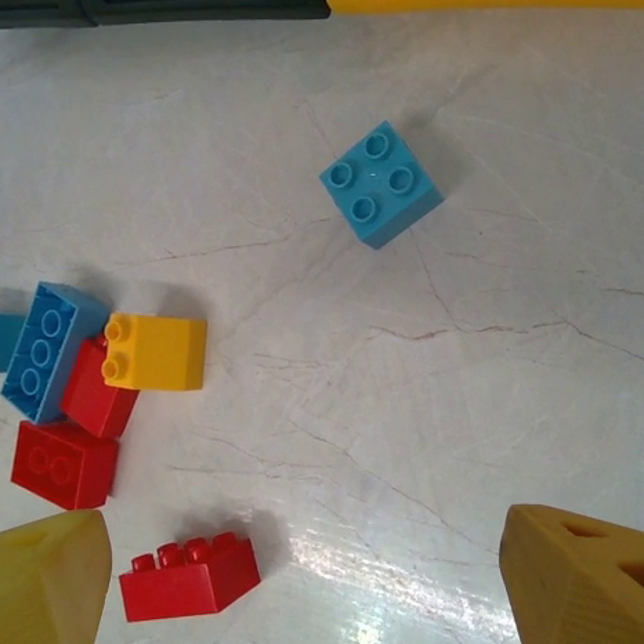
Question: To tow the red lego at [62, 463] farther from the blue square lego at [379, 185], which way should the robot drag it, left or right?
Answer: left

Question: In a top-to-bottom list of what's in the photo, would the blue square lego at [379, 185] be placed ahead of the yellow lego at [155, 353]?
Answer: yes

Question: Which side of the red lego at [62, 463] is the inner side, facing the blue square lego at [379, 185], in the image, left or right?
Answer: right

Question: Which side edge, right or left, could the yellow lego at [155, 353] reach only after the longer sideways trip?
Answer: right

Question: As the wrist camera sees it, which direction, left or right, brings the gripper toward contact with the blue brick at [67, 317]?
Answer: left

